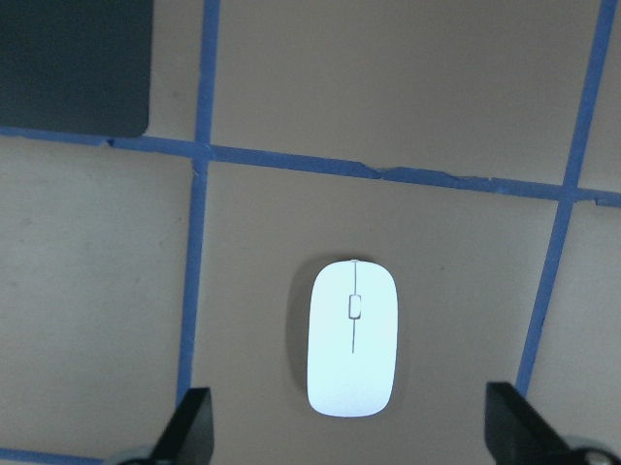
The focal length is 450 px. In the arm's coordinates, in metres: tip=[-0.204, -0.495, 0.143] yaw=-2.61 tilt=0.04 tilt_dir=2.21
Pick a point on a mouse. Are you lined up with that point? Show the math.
Mouse: at (354, 312)
Going straight down, the gripper lands at: (330, 290)
Gap right in the image ≈ 0.016 m
Gap up in the image ≈ -0.014 m
Image right, in the arm's axes = (cos(yaw), sin(yaw)) = (cos(-2.61), sin(-2.61)) = (-0.862, -0.507)
Image up, in the arm's axes = (-sin(yaw), cos(yaw)) = (0.507, -0.862)
Move = gap right × image right + gap up × image up = 0.016 × (-0.862, -0.507) + (-0.014) × (0.507, -0.862) = (-0.021, 0.004) m
New position = tip + move = (-0.204, -0.495) + (-0.021, 0.004) = (-0.225, -0.491) m
Distance to move = √((-0.021)² + 0.004²) = 0.021 m
Lined up (within 0.02 m)? 0.021 ≥ 0.02, so no
